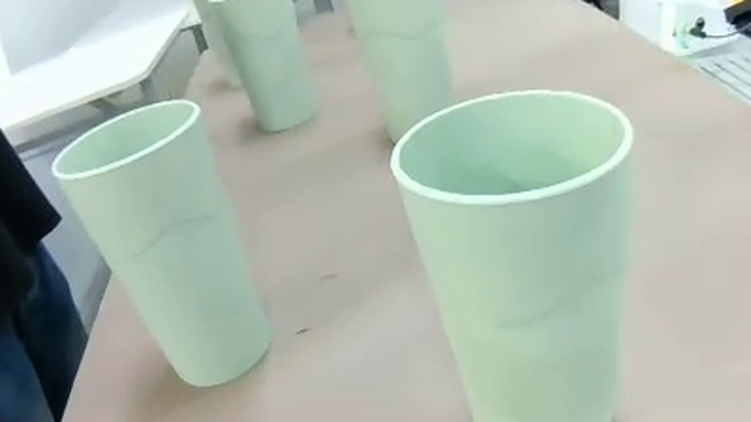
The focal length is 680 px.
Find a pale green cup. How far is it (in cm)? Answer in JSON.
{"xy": [539, 366], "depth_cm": 25.1}
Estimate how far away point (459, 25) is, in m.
0.909
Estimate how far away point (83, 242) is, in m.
2.414
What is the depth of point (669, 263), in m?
0.407
